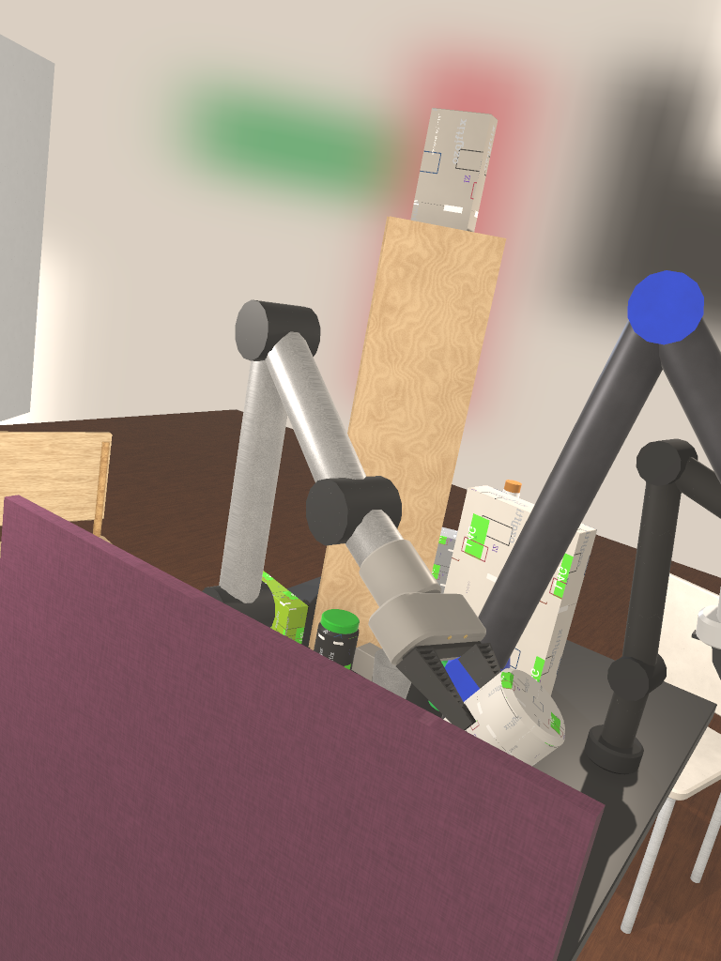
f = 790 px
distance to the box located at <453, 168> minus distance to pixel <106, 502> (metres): -3.36
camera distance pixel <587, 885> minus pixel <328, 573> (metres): -0.39
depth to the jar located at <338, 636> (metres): 1.25
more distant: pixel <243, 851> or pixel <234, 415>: pixel <234, 415>
